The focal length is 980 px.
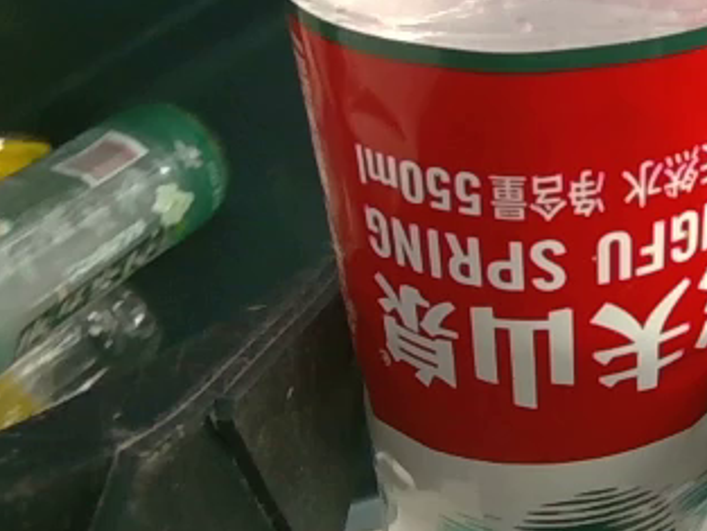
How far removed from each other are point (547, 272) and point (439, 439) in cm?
2.8

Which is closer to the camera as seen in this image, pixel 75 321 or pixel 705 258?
pixel 705 258

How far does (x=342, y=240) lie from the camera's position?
0.384 ft

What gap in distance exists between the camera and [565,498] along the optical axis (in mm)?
114

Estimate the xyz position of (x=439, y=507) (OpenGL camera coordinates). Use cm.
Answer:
(1.1, -2.9, -12.2)

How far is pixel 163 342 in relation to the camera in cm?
53.1

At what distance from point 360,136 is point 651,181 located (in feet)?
0.097

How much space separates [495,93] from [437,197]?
13mm

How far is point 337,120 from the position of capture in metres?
0.103

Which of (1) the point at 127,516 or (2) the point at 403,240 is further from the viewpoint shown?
(2) the point at 403,240

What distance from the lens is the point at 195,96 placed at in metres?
0.536

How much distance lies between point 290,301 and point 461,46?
4.8 centimetres

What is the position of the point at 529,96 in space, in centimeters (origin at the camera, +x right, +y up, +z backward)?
(1.6, 1.5, -8.7)

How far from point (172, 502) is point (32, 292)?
1.131ft

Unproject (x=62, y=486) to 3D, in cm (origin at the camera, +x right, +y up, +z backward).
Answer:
(-1.8, -1.4, -7.3)

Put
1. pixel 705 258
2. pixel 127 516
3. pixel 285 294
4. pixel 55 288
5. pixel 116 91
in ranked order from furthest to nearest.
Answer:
pixel 116 91 > pixel 55 288 > pixel 285 294 > pixel 705 258 > pixel 127 516

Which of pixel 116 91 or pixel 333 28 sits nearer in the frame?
pixel 333 28

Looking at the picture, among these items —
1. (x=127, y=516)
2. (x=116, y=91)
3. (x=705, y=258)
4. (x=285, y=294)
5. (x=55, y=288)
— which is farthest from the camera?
(x=116, y=91)

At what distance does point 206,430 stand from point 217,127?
0.448 m

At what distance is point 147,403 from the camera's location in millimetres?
97

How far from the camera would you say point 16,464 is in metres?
0.082

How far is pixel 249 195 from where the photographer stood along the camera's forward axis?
1.675ft

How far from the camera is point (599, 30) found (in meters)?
0.084
